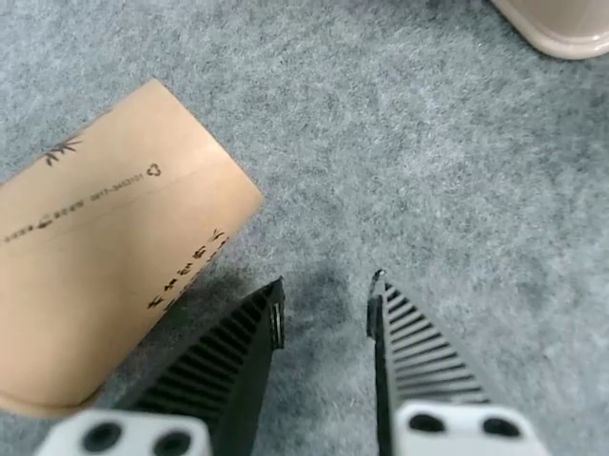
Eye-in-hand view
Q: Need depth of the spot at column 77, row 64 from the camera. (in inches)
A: 7.9
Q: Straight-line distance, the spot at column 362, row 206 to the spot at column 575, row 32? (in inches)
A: 3.3
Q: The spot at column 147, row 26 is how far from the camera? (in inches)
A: 7.7
